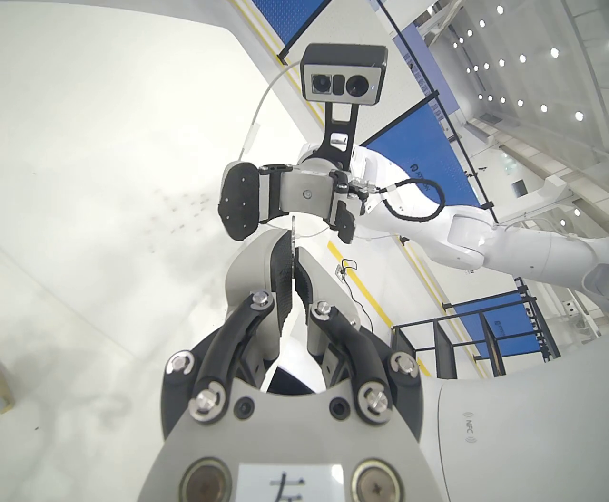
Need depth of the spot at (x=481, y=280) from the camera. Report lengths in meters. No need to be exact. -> It's about 3.5 meters away.
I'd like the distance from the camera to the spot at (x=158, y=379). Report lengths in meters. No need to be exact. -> About 0.2 meters from the camera.
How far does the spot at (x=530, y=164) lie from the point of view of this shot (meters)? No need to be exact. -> Estimated at 3.8 meters.
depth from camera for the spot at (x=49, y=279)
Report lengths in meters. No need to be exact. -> 0.2 meters, roughly.
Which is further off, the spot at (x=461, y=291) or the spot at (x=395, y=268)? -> The spot at (x=461, y=291) is further away.
